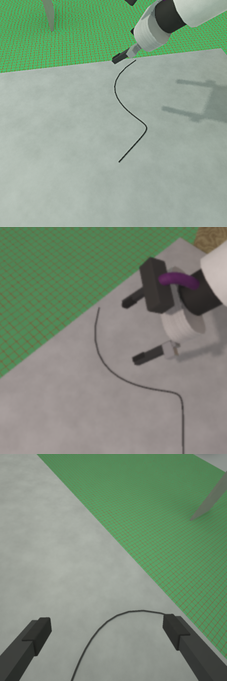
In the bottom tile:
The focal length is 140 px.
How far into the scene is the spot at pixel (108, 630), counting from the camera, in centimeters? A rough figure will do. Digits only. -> 28
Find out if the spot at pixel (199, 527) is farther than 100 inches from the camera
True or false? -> False.
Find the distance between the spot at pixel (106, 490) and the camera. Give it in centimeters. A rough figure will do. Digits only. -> 218
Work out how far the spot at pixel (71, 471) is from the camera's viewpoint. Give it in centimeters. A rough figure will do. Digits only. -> 231
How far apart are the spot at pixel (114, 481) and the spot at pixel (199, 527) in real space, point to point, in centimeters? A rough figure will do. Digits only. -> 155
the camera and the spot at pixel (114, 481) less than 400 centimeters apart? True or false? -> True.
